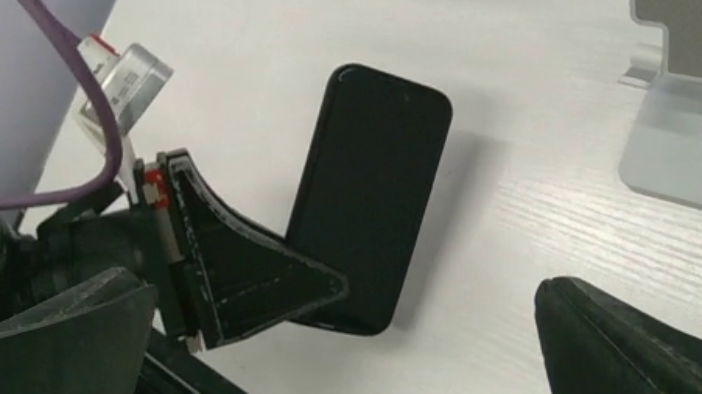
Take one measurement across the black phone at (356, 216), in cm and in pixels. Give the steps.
Real size ≈ 15.2 cm
Opposite edges: (325, 328), (397, 76)
Size in the image = sqrt((397 - 325)^2 + (328 - 76)^2) = 262 px
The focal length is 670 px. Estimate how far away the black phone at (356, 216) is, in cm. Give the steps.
Distance from the camera = focal length * real size / size in the image = 670 * 15.2 / 262 = 38.9 cm
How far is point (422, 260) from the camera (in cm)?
43.0
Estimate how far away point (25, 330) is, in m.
0.100
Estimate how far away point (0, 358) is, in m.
0.090
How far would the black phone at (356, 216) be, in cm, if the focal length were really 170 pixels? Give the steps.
Distance from the camera = focal length * real size / size in the image = 170 * 15.2 / 262 = 9.9 cm
